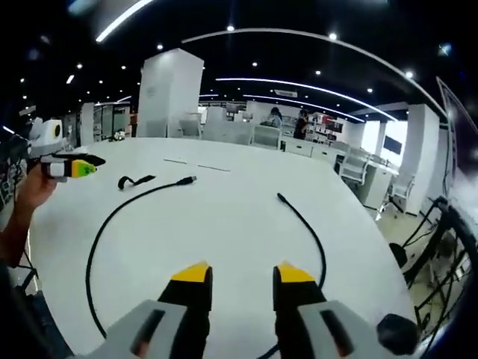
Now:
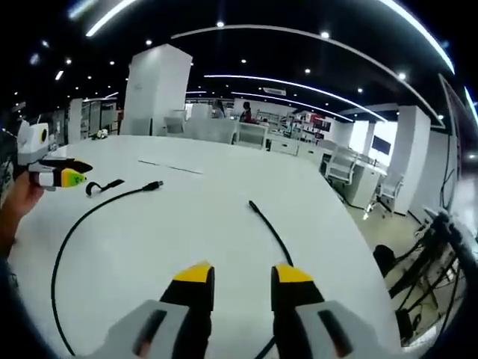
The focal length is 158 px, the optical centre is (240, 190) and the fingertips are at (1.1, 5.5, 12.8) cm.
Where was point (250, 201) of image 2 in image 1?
[278, 193]
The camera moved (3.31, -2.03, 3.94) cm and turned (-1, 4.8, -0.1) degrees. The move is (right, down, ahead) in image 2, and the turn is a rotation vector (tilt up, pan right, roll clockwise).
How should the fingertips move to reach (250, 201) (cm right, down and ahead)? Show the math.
Same point in image 1: (278, 193)
Lens distortion: too large to triangulate
Depth: about 33.2 cm
Right of the camera = (x - centre x) * depth / focal length = (250 - 240) * 33.2 / 158 = 2.1 cm
Down from the camera = (y - centre y) * depth / focal length = (201 - 190) * 33.2 / 158 = 2.3 cm
Offset = (right, down, depth) - fingertips = (2.1, 2.3, 33.2) - (1.1, 5.5, 12.8) = (1.0, -3.2, 20.4) cm
If I closed now, would that point be between the fingertips? no
